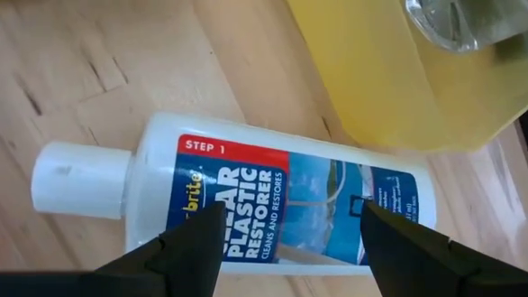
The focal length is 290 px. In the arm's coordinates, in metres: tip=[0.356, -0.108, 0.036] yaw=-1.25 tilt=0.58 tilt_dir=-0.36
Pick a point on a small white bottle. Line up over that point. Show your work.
Small white bottle: at (249, 204)
Going straight down, the gripper lands at: (278, 211)
Error right in the image: about -0.013 m
Error up in the image: about 0.003 m
Image right, in the arm's axes = (cos(yaw), sin(yaw)) = (cos(-1.25), sin(-1.25)) = (0.315, -0.949)
Image up, in the arm's axes = (-sin(yaw), cos(yaw)) = (0.949, 0.315)
Move = error right * image right + error up * image up = -0.013 * (0.315, -0.949) + 0.003 * (0.949, 0.315) = (-0.001, 0.013) m
New position = tip + move = (0.356, -0.108) + (-0.001, 0.013) = (0.355, -0.095) m
Length of the move = sqrt((-0.001)^2 + 0.013^2) = 0.013 m
Already lined up (within 0.02 m)? 0.013 < 0.02, so yes
